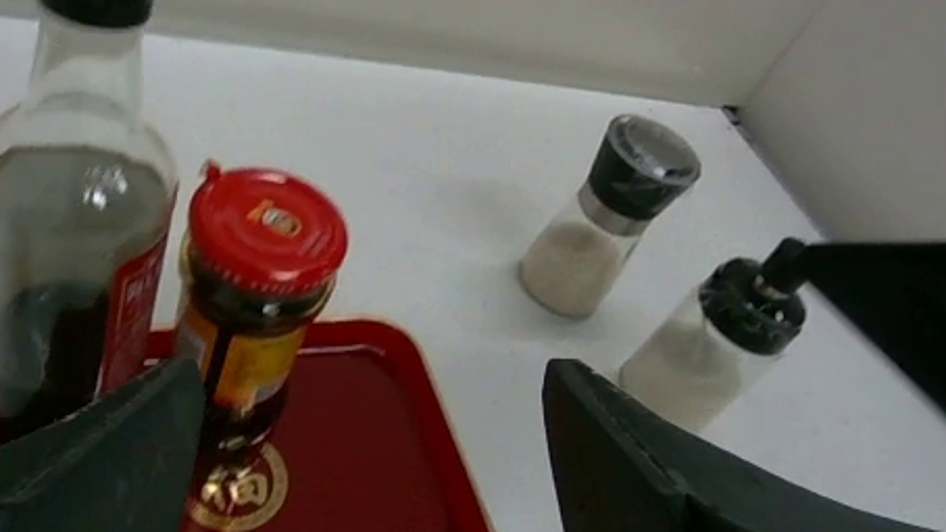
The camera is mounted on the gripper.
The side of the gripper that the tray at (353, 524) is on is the left.
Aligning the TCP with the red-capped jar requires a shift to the left.
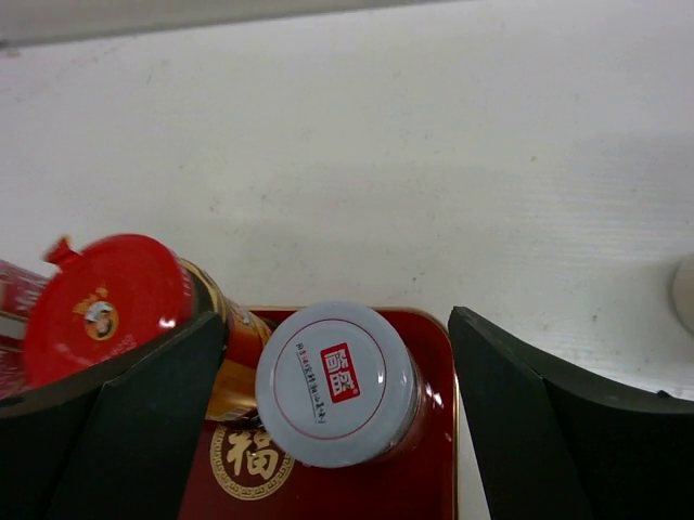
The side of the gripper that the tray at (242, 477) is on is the left.
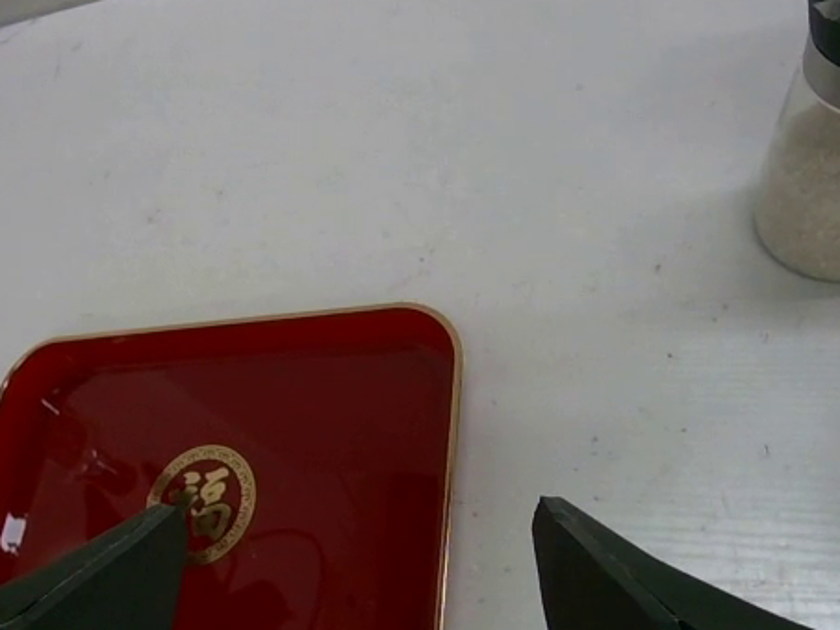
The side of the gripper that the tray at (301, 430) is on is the left.
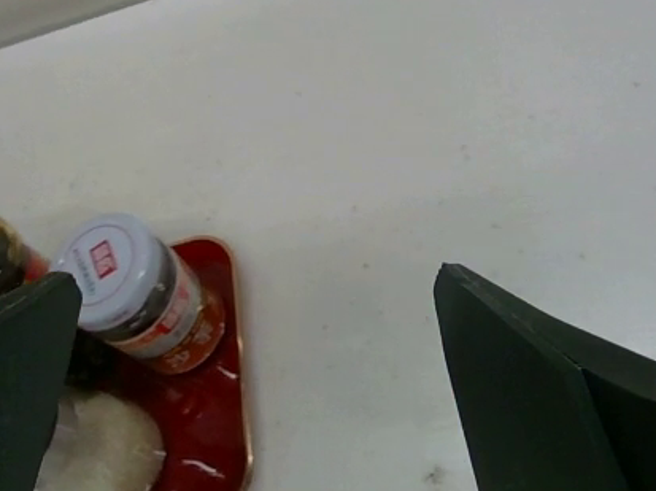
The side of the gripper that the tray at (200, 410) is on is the left.
